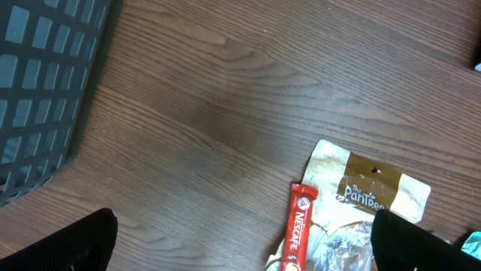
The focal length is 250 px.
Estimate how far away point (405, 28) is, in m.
0.292
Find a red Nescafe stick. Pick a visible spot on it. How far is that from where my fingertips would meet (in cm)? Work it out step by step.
Where the fingertips would meet: at (239, 222), depth ≈ 9.5 cm
Red Nescafe stick: at (304, 193), depth ≈ 30.8 cm
Forward = object depth − fingertip depth = 30.8 − 9.5 = 21.3 cm
Right of the fingertips ≈ 8.0 cm
Down from the fingertips ≈ 3.8 cm
Total distance = √(forward² + right² + down²) = √(21.3² + 8.0² + 3.8²) = 23.1 cm
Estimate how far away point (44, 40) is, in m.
0.205
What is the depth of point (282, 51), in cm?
30.5
